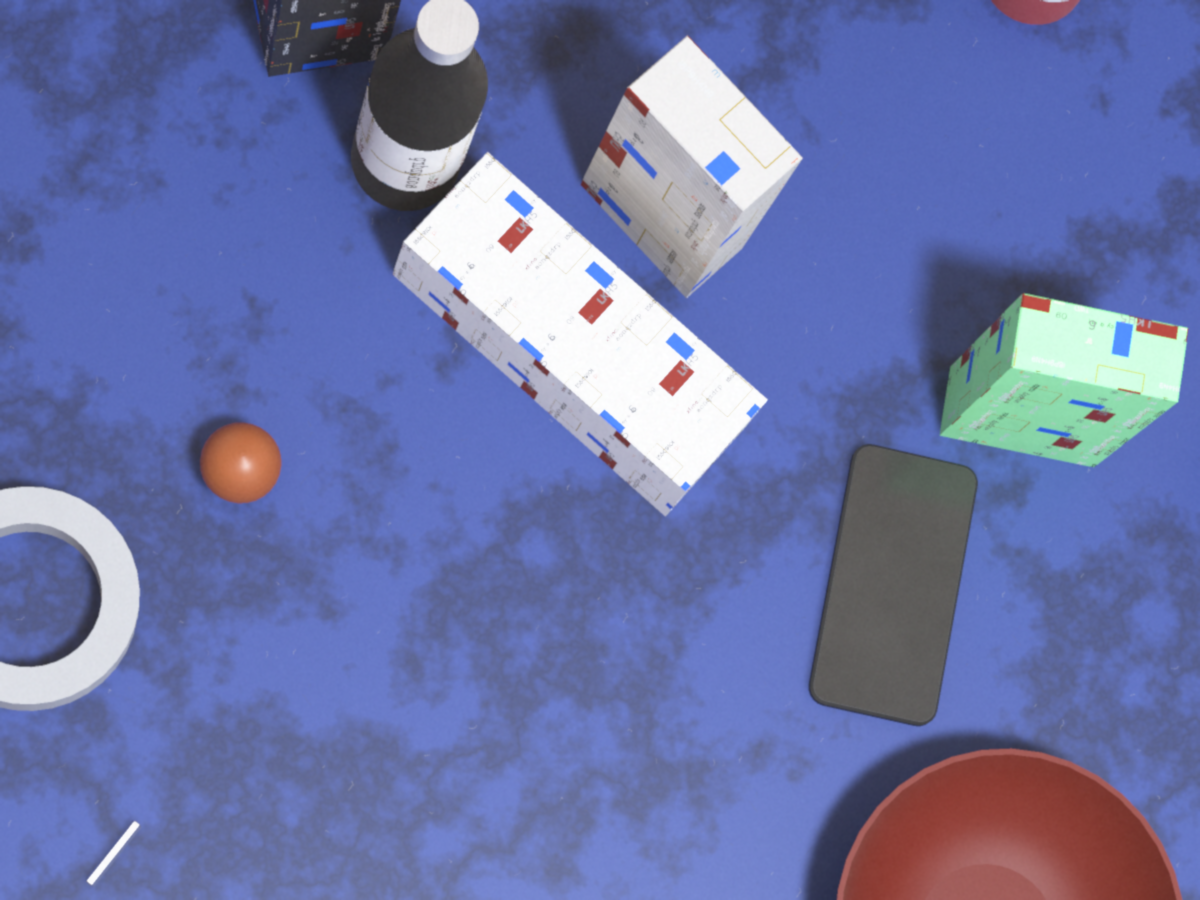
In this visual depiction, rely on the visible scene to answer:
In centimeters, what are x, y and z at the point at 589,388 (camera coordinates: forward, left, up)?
(203.0, 0.5, 3.2)

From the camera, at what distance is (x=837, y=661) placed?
2082 mm

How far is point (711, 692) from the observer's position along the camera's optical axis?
2.077 m

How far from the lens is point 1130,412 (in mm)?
2009

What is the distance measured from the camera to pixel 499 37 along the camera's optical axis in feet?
7.012

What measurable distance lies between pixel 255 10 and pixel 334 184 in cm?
10.6

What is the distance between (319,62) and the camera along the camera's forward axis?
210.7 centimetres

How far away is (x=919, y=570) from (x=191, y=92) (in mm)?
472

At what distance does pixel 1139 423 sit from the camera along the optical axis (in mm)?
2027

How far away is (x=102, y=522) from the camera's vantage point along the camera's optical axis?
6.648ft

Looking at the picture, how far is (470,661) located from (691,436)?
0.170 metres

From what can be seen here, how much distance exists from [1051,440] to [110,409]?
505 mm

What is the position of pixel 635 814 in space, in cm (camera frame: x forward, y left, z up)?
(205.7, -1.9, -19.3)

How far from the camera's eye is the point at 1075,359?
6.463 ft
